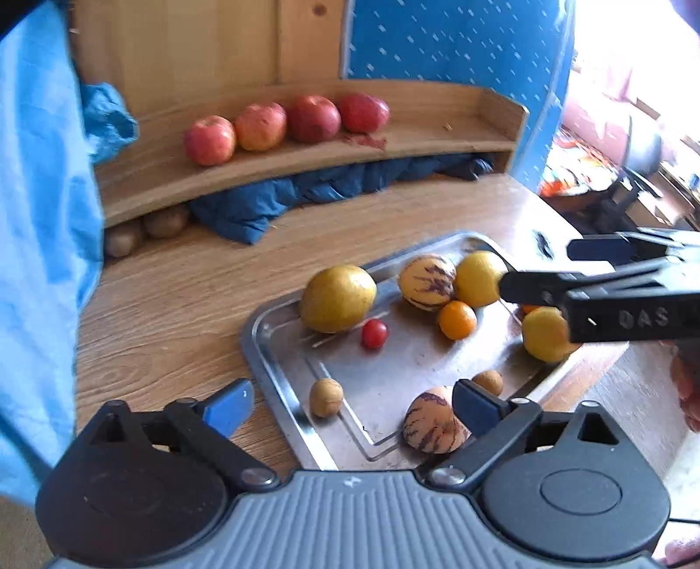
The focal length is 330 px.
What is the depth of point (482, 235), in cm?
37.4
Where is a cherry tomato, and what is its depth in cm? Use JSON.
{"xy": [374, 334], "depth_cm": 27.8}
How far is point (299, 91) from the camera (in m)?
0.370
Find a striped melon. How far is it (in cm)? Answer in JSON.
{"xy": [427, 282], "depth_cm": 28.4}
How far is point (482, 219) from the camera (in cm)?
42.3
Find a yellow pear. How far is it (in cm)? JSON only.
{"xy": [337, 299], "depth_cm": 25.4}
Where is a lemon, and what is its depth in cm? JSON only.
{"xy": [479, 278], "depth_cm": 29.4}
